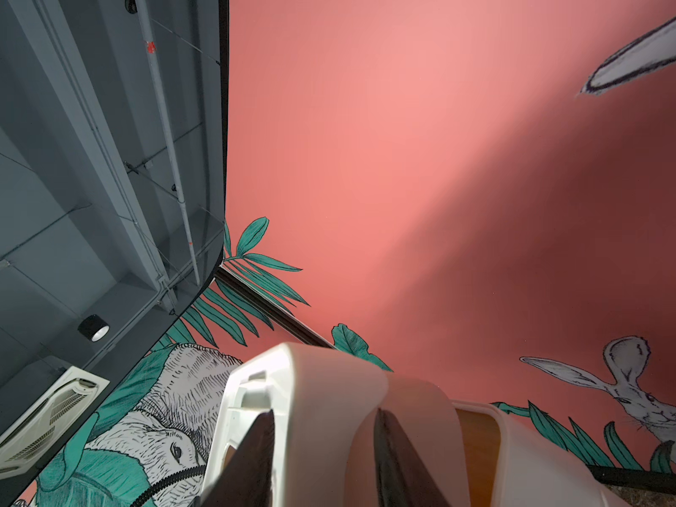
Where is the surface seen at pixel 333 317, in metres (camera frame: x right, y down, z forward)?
(-0.013, 0.159, 0.746)

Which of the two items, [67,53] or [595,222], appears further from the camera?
[67,53]

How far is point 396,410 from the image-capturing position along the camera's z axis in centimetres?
10.2

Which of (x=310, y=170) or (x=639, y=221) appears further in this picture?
(x=310, y=170)

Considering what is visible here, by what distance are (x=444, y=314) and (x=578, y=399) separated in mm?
248

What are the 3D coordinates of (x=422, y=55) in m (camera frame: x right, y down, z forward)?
(0.082, -0.180, 0.288)

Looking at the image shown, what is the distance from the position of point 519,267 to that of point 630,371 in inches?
8.38

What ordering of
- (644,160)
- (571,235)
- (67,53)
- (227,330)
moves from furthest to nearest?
(67,53) → (227,330) → (571,235) → (644,160)

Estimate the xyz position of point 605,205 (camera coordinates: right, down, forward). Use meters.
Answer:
(0.259, -0.044, 0.295)

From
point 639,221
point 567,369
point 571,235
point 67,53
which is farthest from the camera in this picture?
point 67,53

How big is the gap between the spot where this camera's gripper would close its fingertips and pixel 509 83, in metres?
0.306

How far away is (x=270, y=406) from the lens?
4.04 inches

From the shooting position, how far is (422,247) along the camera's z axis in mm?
455

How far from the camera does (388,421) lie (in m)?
0.085

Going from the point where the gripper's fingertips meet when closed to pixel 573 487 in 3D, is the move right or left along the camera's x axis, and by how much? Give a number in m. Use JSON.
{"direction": "right", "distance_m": 0.130}

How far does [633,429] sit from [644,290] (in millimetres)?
308

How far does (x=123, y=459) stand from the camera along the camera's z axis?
1.995ft

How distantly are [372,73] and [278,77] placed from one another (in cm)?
13.8

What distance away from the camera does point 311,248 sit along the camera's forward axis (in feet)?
1.986

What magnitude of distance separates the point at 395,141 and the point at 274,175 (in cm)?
24.3

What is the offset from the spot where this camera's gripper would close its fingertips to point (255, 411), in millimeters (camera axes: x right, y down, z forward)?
(-31, 12, 28)

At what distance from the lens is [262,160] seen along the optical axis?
50.7 cm

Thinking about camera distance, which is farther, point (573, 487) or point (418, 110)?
point (418, 110)

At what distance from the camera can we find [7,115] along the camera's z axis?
5.480ft

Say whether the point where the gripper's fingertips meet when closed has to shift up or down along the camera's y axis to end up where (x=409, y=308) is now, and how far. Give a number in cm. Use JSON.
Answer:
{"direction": "down", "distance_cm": 4.9}

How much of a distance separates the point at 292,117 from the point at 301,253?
0.949 feet

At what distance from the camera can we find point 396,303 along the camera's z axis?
582 mm
